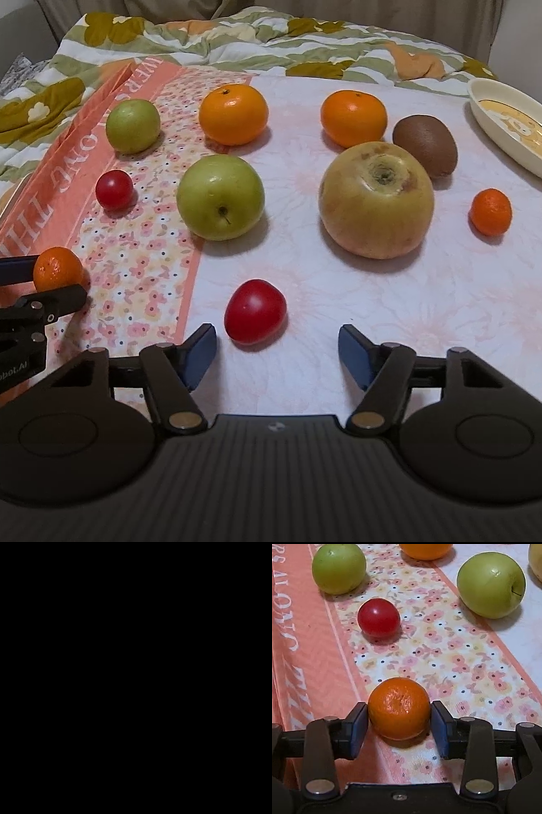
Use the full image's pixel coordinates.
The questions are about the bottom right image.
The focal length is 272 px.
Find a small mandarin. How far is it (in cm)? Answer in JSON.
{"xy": [399, 708], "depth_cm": 14.0}
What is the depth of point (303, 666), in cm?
20.2
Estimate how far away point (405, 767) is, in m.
0.15
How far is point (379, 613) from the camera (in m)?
0.20
